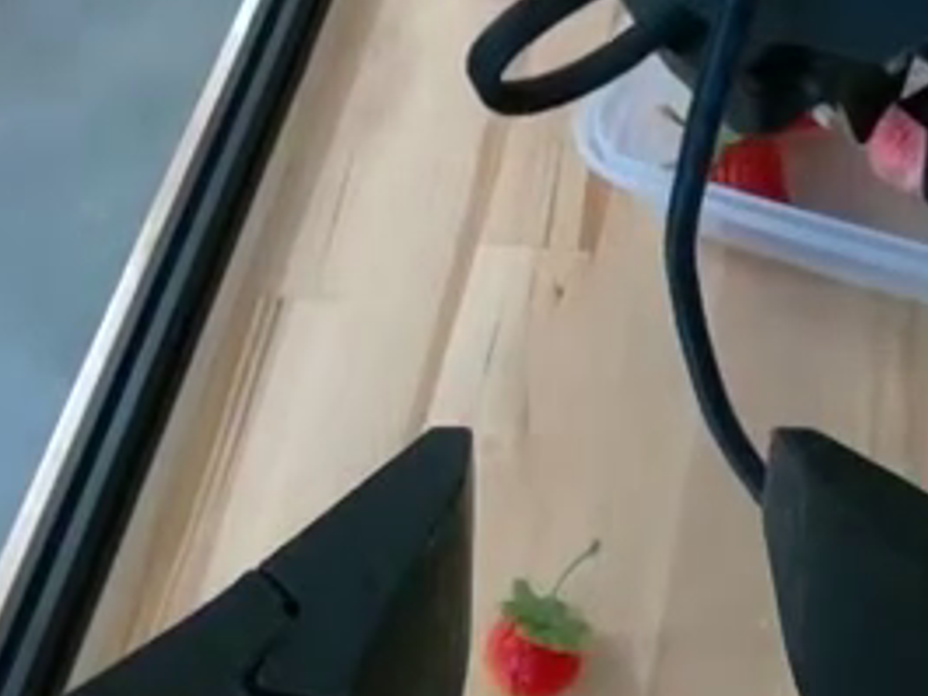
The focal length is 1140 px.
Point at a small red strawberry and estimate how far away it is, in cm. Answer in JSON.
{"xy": [541, 634], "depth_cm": 31.9}
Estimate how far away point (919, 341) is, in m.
0.345
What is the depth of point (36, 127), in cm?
178.5
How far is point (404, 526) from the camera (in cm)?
8.2
